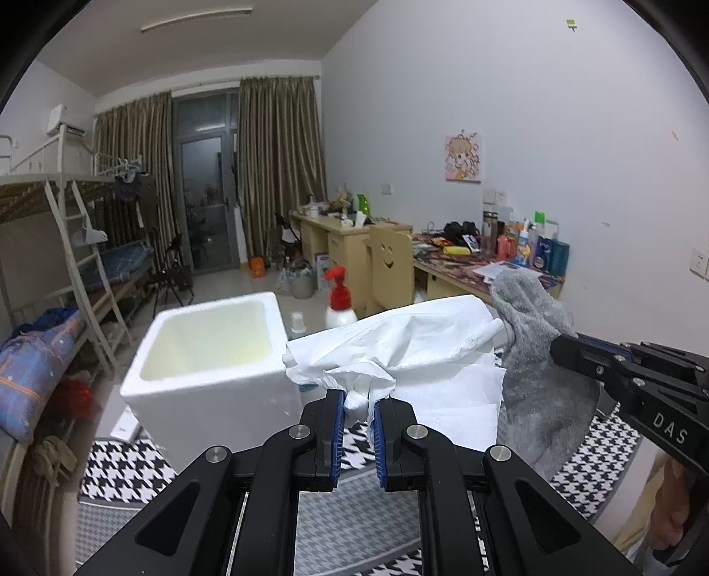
Taking depth into account, the crumpled white tissue paper @ (411, 349) and the point at (397, 137) are two hundred twenty-four centimetres apart.
Taking depth into account, the point at (130, 223) and the point at (352, 121) are three hundred five centimetres apart.
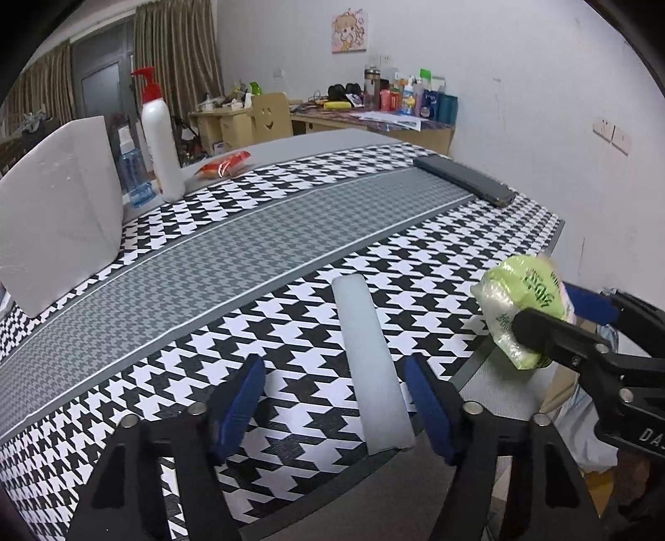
Taking depth into account, the white foam roll @ (368, 362) and the point at (341, 419) are three centimetres apart.
Taking depth into account, the houndstooth cloth @ (291, 233) and the red snack packet @ (225, 163) are twenty-one centimetres apart.
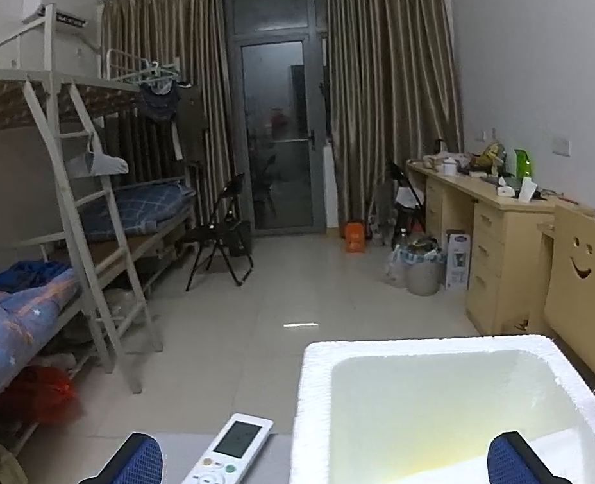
Taking depth into account, the point at (158, 306) and the point at (433, 257) are one hundred eighty-three centimetres apart.
Taking depth into account, the point at (451, 328) and the point at (153, 28) are three hundred sixty-three centimetres apart.
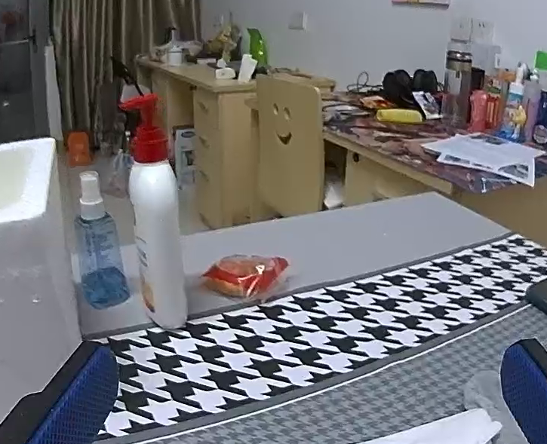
Taking depth into account, the grey sock @ (487, 396) and the point at (185, 329) are twenty-six centimetres apart.
Taking depth into account, the point at (502, 348) and the point at (528, 67) are one hundred six centimetres apart.
